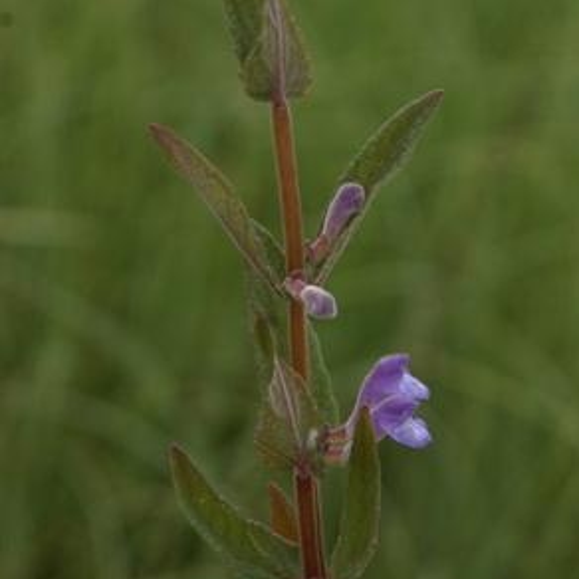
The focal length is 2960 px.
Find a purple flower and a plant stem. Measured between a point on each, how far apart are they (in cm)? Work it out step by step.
Purple flower: pixel (393, 403), depth ≈ 39.1 cm
Plant stem: pixel (302, 367), depth ≈ 35.8 cm
Gap across the image ≈ 1.2 cm
Depth gap = 39.1 - 35.8 = 3.3 cm
Total distance = √(gap across the image² + depth gap²) = √(1.2² + 3.3²) = 3.5 cm
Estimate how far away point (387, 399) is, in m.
0.39
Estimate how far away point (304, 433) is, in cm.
36.0
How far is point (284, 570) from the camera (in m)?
0.37
